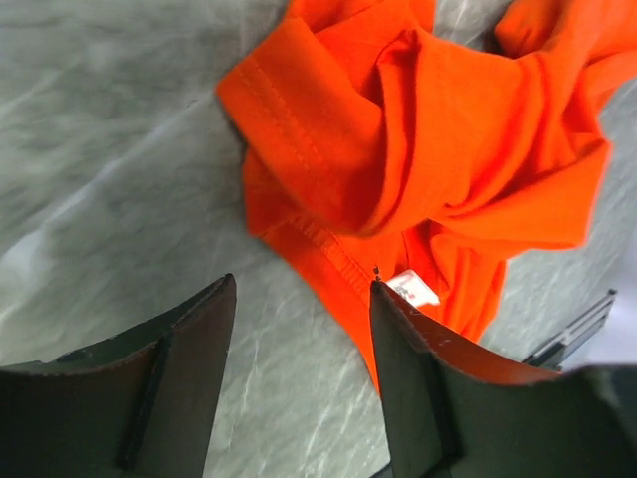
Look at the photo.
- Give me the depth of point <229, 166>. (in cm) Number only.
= 15.0
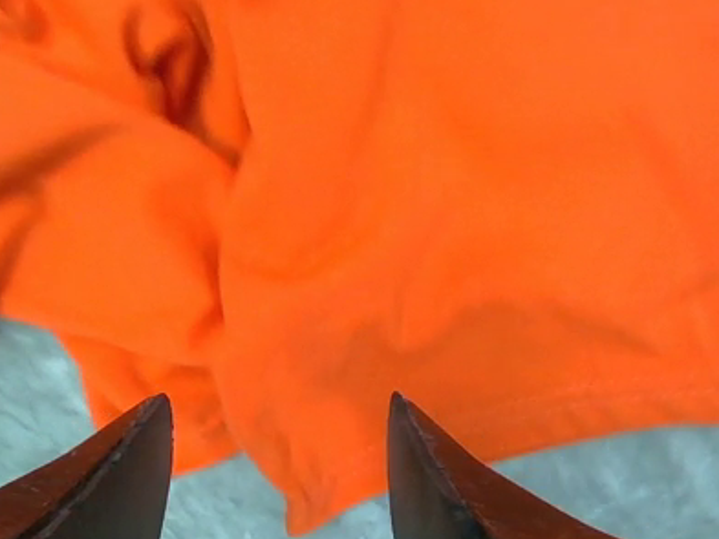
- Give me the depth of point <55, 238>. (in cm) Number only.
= 20.7
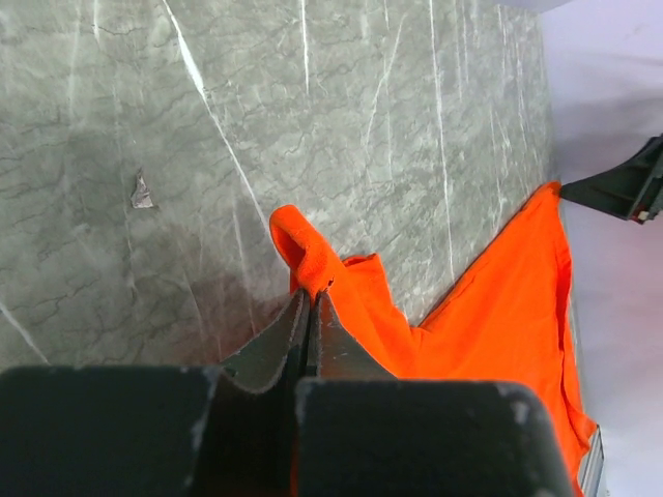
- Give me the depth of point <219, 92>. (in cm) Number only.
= 17.4
